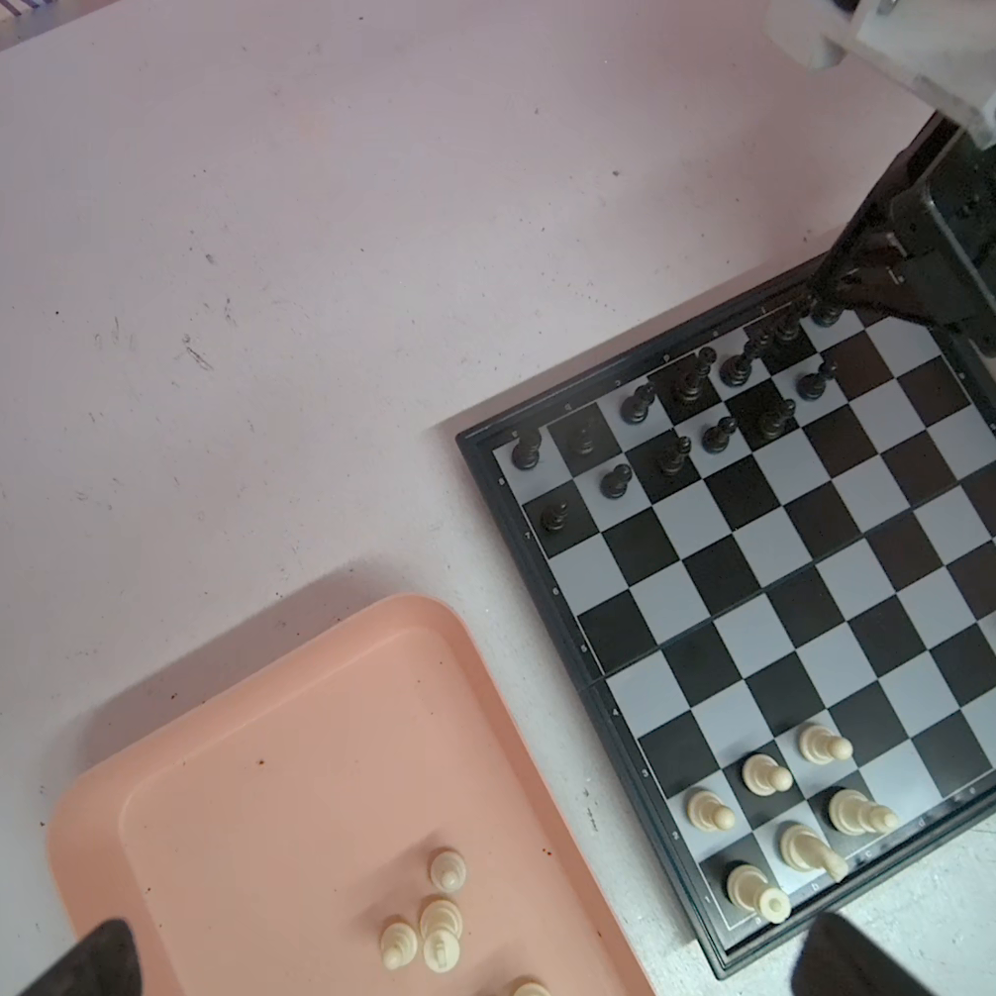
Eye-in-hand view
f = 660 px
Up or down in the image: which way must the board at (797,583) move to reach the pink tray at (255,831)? Down.
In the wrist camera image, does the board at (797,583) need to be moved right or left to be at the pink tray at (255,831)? Left.
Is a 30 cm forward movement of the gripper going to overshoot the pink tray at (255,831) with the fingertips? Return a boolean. True
